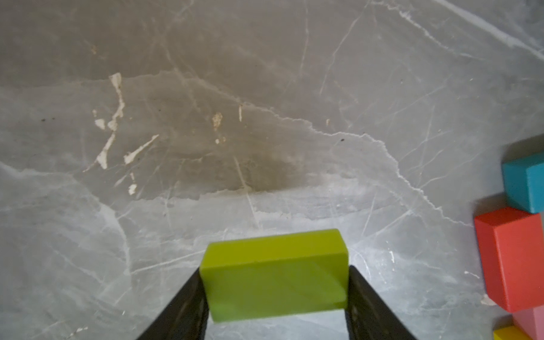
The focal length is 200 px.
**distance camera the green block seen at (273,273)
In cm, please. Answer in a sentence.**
That's 8.3 cm.

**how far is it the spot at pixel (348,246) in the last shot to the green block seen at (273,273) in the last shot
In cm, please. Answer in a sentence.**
It's about 8.7 cm.

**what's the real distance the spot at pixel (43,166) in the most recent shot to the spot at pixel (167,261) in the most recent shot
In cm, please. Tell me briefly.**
Straight line: 10.6 cm.

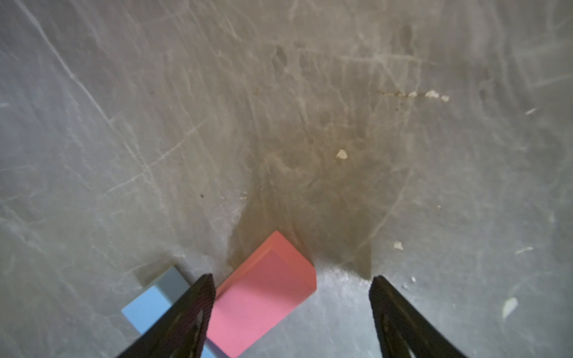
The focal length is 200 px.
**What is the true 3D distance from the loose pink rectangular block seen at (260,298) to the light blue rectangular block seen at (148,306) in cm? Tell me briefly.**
Somewhere around 6.0 cm.

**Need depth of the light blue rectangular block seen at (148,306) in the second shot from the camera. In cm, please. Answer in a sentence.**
The camera is 10.3 cm from the light blue rectangular block seen at (148,306) in the second shot.

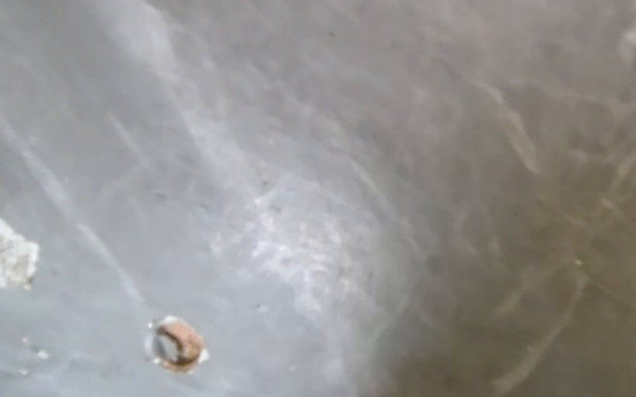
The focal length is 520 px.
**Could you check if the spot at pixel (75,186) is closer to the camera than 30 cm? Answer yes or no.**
Yes

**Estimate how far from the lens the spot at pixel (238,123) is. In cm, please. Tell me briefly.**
About 9.1 cm from the camera.

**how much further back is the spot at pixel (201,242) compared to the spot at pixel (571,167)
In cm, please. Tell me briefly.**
About 2.5 cm further away.

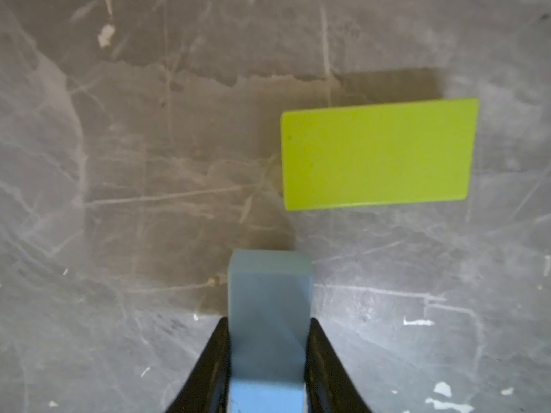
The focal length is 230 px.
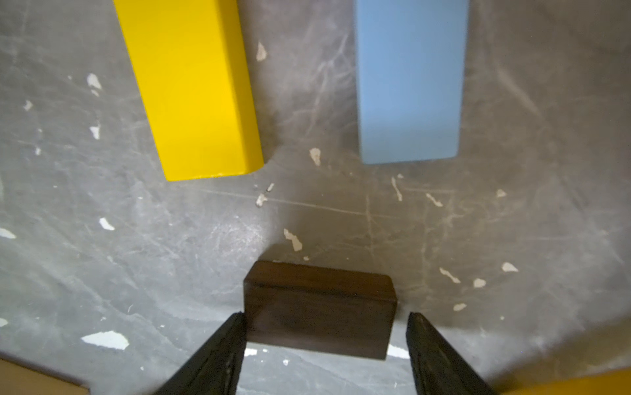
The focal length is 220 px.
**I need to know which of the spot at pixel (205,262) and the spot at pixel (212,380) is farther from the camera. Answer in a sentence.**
The spot at pixel (205,262) is farther.

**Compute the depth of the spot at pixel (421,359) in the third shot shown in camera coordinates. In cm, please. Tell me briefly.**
About 9.3 cm from the camera.

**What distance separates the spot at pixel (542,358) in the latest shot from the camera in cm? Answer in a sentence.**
That's 10.4 cm.

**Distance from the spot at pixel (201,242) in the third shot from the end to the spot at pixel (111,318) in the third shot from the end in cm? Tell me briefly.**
2.3 cm

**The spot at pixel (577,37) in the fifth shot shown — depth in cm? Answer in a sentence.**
The depth is 6.9 cm.

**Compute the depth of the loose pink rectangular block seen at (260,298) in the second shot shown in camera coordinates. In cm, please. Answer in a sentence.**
The loose pink rectangular block seen at (260,298) in the second shot shown sits about 9.5 cm away.

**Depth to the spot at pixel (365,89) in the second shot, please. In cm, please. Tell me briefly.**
8.6 cm from the camera.

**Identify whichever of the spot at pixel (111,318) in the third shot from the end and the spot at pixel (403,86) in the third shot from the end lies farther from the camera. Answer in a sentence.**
It's the spot at pixel (111,318) in the third shot from the end.

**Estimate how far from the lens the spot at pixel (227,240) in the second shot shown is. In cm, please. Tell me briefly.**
Depth: 10.8 cm.

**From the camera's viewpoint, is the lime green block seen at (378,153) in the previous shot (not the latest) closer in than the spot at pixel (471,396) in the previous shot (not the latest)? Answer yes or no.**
Yes

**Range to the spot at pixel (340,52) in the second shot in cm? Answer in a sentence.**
The camera is 8.4 cm from the spot at pixel (340,52) in the second shot.

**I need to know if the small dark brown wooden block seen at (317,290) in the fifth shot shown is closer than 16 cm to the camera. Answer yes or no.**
Yes

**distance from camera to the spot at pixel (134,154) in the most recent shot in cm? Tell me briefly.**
Close to 9.0 cm.

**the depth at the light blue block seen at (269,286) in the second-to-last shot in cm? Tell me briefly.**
Looks like 7.8 cm.

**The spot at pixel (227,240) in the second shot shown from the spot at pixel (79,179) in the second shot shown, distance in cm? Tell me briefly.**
Straight line: 8.9 cm.

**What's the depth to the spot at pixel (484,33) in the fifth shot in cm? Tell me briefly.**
About 7.0 cm from the camera.

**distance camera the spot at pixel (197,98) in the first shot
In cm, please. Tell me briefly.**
Depth: 13.3 cm.

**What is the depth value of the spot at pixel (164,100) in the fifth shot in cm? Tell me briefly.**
6.9 cm.

